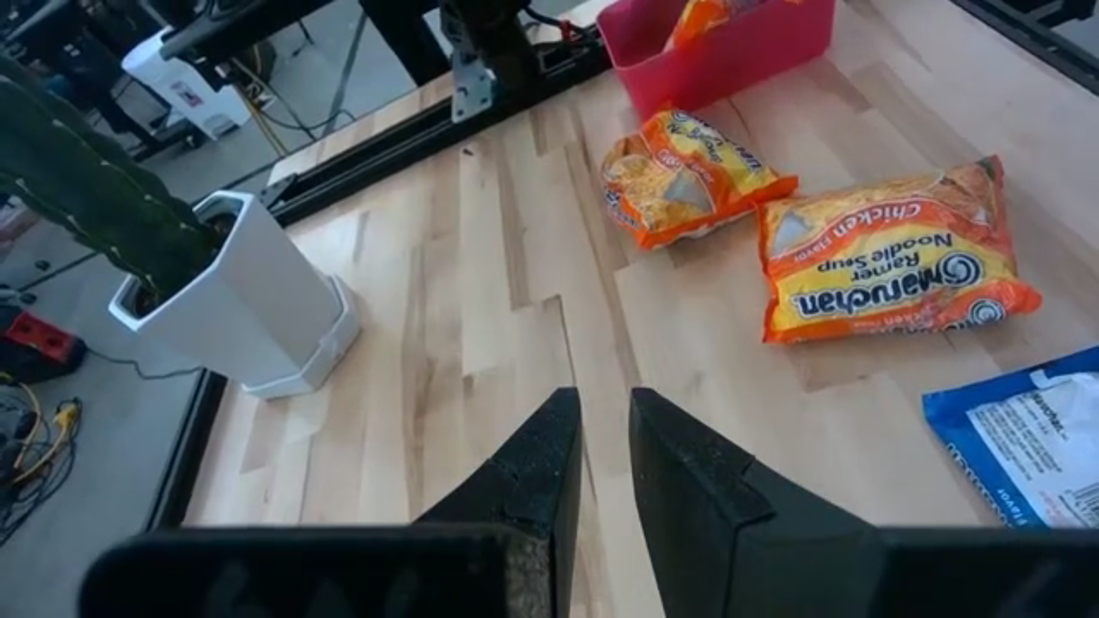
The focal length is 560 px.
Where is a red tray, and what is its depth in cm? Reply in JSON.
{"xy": [773, 36], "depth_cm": 44.0}
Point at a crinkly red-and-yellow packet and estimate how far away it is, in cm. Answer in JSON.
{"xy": [886, 256], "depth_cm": 29.4}
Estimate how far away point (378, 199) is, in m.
0.631
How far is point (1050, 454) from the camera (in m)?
0.228
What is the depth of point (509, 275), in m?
0.467
